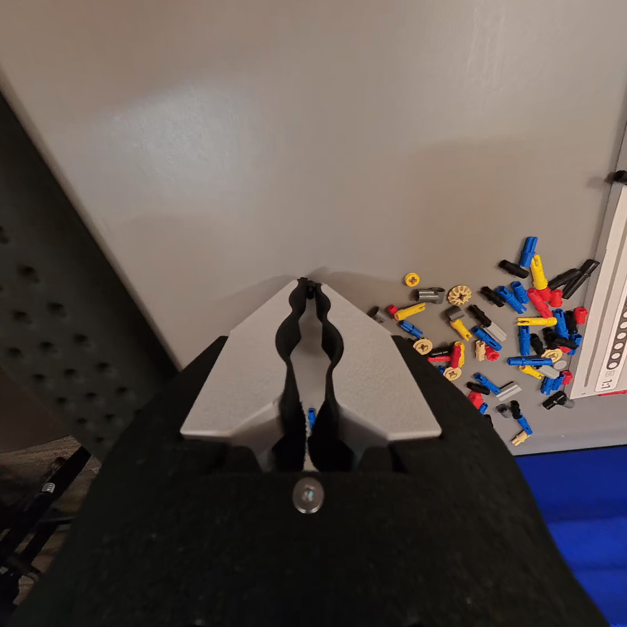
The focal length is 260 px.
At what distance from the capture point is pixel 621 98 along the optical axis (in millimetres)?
113

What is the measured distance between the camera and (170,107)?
0.118 meters

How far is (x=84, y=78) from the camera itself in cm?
11.3

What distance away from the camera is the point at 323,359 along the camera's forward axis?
186mm

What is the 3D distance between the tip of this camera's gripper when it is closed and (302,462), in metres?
0.157

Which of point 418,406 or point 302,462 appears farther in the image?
point 302,462

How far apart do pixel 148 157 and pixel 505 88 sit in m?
0.164

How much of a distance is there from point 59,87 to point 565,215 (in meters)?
0.248

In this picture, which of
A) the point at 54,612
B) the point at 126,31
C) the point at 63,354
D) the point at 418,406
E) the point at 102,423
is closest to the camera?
the point at 54,612

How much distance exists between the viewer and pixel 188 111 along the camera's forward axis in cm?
11.9

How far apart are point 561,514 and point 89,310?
1.113 feet

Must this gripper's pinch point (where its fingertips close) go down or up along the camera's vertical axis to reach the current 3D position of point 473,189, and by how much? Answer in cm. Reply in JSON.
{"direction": "up", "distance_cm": 4.7}

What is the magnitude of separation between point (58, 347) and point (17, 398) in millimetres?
153

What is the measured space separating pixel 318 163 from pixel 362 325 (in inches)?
3.29

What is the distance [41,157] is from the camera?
0.128 meters

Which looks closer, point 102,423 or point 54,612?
point 54,612

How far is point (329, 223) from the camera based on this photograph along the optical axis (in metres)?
0.141

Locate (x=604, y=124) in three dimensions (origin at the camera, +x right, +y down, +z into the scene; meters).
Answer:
(0.130, -0.084, 0.117)

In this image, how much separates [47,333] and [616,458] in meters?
0.421

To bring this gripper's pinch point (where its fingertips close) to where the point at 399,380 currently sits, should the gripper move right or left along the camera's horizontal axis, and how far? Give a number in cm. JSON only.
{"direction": "right", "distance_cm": 2.6}

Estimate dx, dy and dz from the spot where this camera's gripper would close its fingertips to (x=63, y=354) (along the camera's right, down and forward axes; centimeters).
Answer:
(-15.3, 4.1, 0.9)

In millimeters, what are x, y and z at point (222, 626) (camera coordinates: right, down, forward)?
(-13, 43, 36)

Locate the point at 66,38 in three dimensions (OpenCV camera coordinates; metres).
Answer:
(-0.101, -0.112, 0.107)

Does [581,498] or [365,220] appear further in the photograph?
[581,498]

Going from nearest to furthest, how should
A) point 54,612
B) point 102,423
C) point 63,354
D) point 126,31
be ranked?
point 54,612
point 126,31
point 63,354
point 102,423

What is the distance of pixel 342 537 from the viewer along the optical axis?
0.145ft

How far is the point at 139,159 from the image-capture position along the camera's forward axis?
12.8cm
